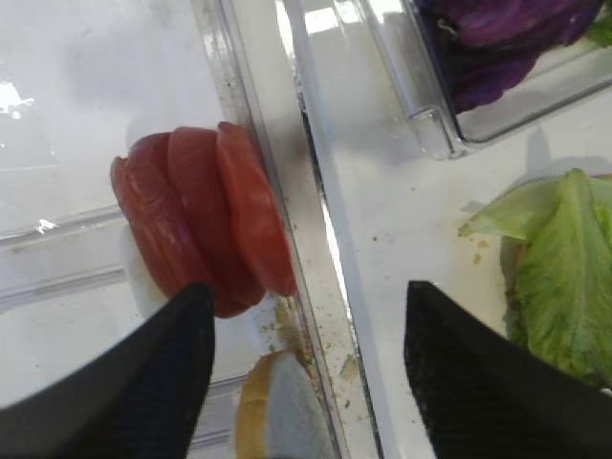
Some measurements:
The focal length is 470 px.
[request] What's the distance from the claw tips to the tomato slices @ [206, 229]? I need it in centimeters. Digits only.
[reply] 6.1
